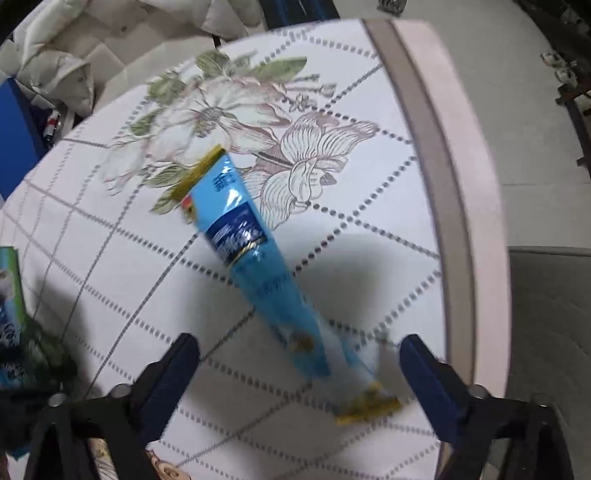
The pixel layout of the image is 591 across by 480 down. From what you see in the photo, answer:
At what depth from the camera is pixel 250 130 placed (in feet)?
0.480

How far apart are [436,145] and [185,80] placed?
0.176m

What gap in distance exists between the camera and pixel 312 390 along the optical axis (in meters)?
0.142

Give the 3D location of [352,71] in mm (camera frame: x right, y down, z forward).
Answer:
(36, -110, 139)

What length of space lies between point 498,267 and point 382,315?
0.282 ft

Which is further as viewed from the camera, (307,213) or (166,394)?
(307,213)

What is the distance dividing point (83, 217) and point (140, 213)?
0.231ft

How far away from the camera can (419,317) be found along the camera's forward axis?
0.442 feet

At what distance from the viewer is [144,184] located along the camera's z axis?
0.155 meters

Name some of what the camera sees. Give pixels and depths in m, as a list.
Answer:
- blue tube [258, 264]: 0.119 m

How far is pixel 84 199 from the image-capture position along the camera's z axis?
6.39 inches

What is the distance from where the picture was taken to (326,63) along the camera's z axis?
0.462 ft

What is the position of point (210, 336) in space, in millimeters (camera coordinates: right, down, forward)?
(-54, 60, 150)

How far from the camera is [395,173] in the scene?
0.137 m

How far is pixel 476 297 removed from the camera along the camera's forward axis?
130 mm

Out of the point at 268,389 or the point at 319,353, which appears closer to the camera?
the point at 319,353

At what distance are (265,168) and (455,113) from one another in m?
0.129

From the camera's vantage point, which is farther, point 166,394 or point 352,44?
point 352,44
